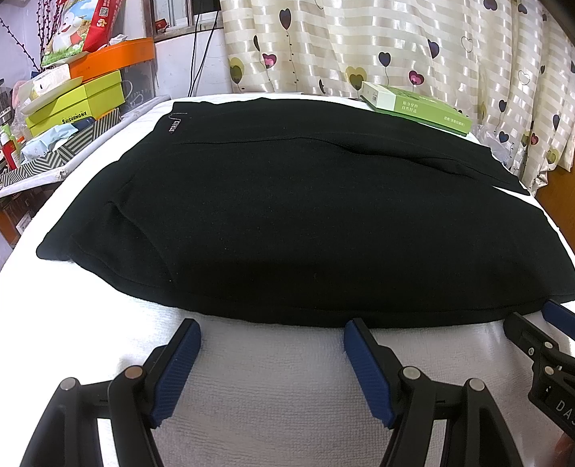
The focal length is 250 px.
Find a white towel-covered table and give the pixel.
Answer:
[275,403]

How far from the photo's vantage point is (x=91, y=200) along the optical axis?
172mm

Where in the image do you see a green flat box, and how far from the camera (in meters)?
(416, 106), 0.399 meters

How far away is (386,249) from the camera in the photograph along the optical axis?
150 mm

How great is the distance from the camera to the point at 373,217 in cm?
17.0

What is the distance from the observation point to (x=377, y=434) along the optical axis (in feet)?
0.249

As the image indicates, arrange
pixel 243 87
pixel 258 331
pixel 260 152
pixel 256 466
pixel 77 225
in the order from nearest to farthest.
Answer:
pixel 256 466
pixel 258 331
pixel 77 225
pixel 260 152
pixel 243 87

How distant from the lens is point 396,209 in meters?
0.180

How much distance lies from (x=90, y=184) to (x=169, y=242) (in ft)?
0.487

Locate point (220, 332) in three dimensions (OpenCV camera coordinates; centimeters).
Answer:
(-3.3, 4.8, 11.0)

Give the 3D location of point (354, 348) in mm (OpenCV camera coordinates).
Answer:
(30, 49, 96)

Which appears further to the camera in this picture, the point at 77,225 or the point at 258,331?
the point at 77,225

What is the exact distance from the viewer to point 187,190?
184 mm

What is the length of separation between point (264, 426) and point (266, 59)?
2.444ft

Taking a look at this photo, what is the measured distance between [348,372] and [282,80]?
70.0 cm

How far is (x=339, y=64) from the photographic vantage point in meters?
0.557

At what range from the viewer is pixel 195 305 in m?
0.115

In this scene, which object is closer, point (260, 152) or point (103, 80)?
point (260, 152)

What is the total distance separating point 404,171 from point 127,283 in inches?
10.09
